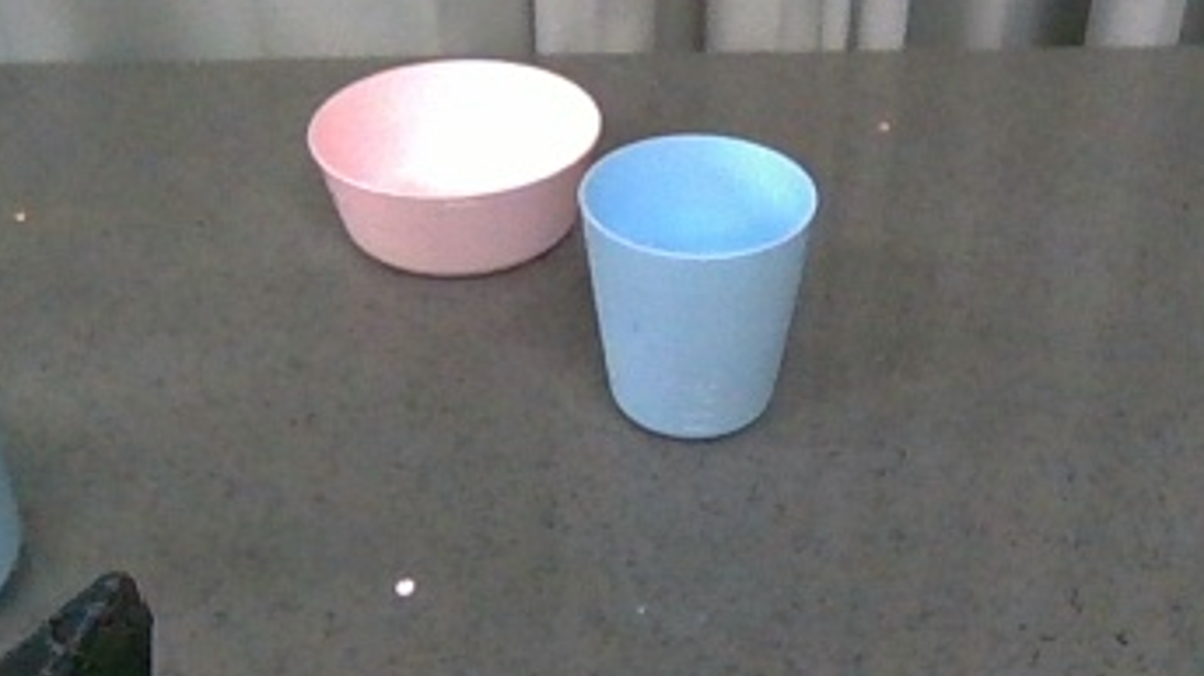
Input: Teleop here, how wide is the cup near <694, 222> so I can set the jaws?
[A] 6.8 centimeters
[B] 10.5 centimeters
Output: A
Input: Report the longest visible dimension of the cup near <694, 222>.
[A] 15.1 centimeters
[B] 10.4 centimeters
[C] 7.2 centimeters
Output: B
